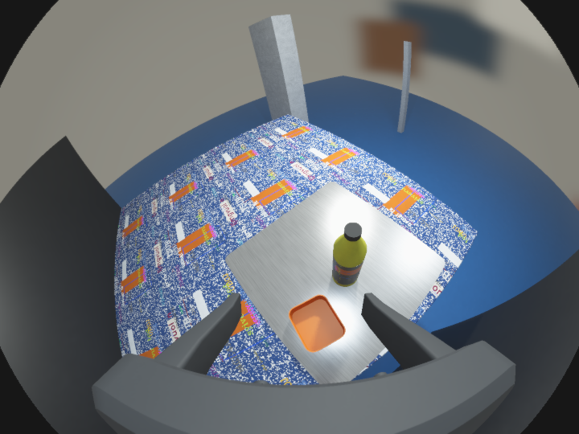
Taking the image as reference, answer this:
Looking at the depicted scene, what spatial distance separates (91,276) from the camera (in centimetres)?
42.3

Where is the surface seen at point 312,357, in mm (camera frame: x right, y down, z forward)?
(49, 298, 344)

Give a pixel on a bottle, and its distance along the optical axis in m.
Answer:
(348, 255), 0.324 m

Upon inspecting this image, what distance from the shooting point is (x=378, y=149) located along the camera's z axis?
2093 millimetres

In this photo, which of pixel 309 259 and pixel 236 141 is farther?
pixel 236 141

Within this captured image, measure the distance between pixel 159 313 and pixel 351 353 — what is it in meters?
0.533

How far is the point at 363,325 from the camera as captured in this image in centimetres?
36.7

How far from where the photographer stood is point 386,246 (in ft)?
1.562

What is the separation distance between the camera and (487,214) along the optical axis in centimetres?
125.2

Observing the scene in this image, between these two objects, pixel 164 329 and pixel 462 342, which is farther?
pixel 462 342

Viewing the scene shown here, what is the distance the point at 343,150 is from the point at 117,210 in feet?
3.974

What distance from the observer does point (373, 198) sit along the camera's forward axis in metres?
0.586

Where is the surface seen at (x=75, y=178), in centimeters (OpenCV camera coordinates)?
(-96.0, -17.2, 49.8)

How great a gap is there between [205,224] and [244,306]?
330 mm

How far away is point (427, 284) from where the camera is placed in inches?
15.19

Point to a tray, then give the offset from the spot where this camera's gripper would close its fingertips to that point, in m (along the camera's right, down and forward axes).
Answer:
(317, 323), offset (0.052, 0.172, 0.262)

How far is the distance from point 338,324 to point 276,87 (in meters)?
2.302

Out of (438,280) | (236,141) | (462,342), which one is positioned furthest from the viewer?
(236,141)

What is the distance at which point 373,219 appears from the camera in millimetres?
537
